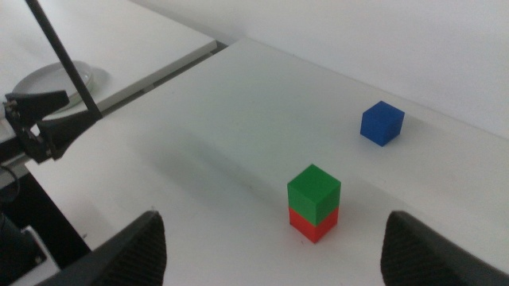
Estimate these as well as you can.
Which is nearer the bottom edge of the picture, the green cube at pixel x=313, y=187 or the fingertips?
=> the fingertips
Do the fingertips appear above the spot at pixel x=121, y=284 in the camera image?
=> yes
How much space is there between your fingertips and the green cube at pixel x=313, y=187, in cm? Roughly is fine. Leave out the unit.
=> 34
